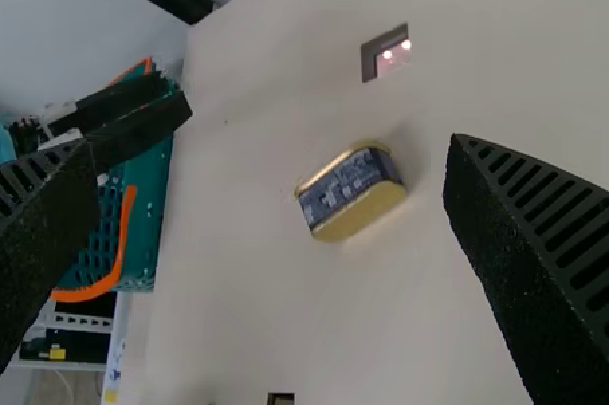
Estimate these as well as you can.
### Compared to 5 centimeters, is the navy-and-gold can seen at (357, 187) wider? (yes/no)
yes

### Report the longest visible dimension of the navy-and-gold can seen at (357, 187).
around 9.7 centimeters

